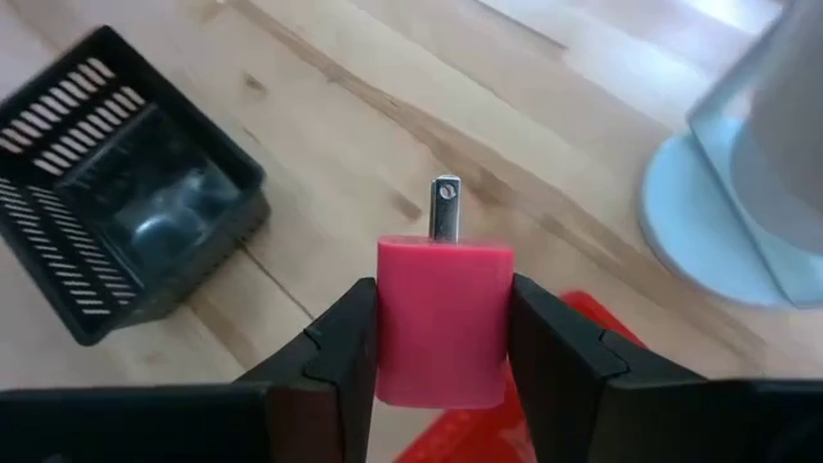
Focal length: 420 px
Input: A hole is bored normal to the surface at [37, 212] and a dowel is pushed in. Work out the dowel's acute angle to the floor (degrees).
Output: 11
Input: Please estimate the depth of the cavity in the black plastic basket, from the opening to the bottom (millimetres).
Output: 52
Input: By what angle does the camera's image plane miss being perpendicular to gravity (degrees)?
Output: 19
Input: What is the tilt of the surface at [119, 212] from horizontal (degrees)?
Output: 2
